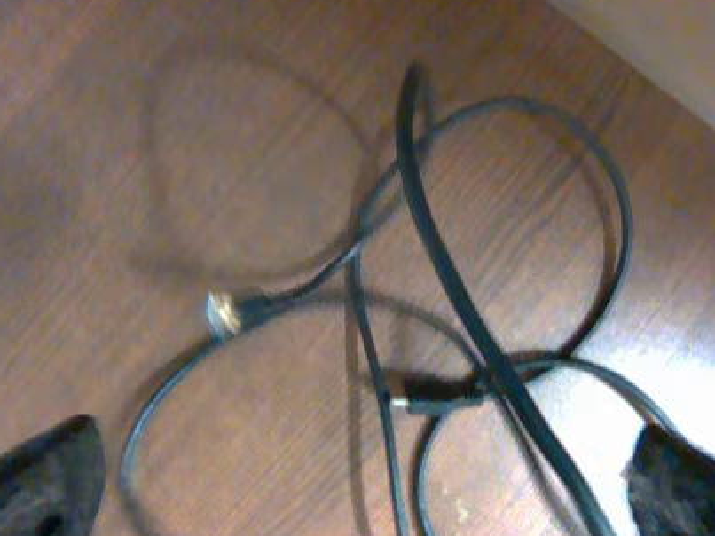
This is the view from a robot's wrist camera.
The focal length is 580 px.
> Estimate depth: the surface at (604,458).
323 mm from the camera.
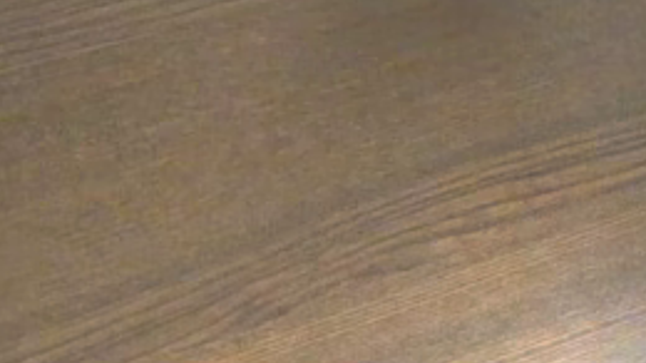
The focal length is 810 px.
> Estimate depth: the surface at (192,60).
451 mm from the camera.
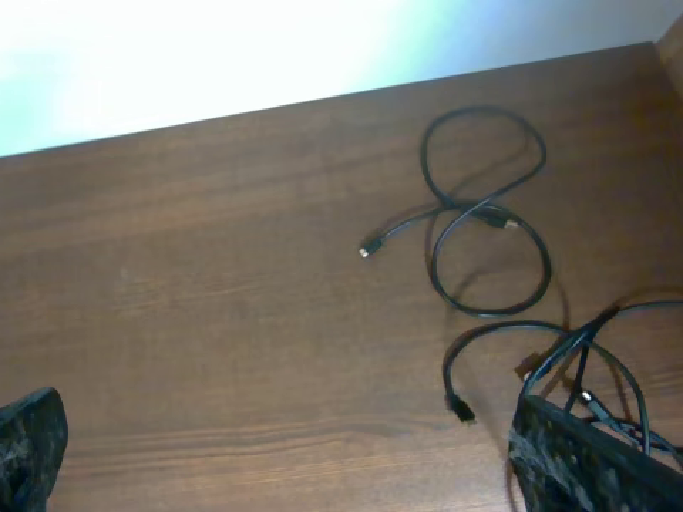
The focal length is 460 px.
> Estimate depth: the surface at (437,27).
540 mm from the camera.
